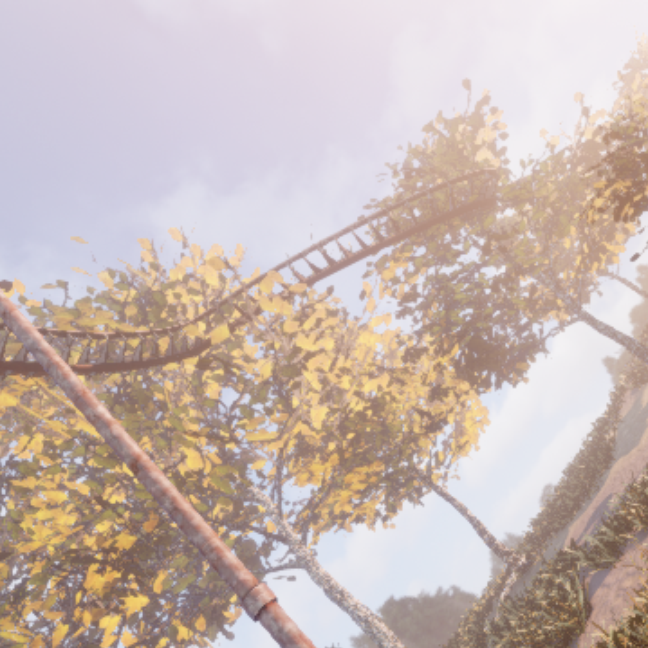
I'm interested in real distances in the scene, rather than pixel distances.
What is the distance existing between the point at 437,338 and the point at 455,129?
10694 mm

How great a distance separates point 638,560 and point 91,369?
2157 centimetres

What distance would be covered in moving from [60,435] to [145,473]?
3050 cm

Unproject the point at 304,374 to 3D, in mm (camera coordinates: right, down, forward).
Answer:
(-1045, 3244, 35101)

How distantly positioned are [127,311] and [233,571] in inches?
1179

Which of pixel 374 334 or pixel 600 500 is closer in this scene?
pixel 600 500

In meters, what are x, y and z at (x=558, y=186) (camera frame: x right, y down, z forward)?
(12.29, -6.95, 30.03)

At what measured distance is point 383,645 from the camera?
2745cm

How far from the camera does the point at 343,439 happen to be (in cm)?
3573

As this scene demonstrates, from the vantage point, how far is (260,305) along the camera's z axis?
29.1m

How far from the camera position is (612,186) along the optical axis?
13.6 meters

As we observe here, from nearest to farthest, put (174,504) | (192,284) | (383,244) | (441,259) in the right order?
(174,504), (383,244), (441,259), (192,284)

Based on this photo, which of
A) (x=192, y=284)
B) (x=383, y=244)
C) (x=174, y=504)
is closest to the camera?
(x=174, y=504)

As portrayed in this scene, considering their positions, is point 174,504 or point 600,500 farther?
point 600,500

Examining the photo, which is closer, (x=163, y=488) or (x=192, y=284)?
(x=163, y=488)

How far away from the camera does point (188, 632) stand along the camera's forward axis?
32125mm

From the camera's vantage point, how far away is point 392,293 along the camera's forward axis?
3456 centimetres

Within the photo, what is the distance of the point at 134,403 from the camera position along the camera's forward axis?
108 feet

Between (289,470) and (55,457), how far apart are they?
18.5 metres

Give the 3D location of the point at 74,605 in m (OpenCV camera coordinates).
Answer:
(-12.28, 14.13, 28.56)

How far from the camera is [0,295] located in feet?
18.3

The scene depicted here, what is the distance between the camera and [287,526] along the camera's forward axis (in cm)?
3284

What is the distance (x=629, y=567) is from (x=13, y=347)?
97.5ft
